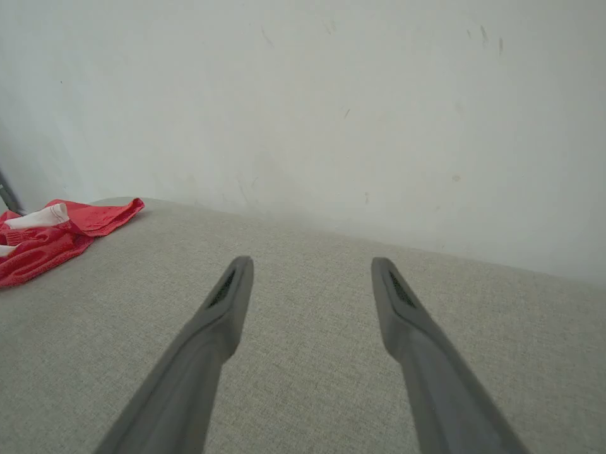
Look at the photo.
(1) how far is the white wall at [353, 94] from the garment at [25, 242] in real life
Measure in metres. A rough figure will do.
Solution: 0.43 metres.
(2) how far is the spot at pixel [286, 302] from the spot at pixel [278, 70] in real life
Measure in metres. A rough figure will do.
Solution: 0.34 metres.
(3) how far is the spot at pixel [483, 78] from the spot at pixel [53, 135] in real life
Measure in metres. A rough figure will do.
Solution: 1.13 metres.
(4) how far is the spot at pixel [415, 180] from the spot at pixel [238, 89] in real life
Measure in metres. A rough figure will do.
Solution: 0.31 metres.
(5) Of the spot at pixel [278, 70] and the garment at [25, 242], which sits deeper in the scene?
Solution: The spot at pixel [278, 70].
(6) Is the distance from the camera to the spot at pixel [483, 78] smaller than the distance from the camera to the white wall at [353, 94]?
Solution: Yep.
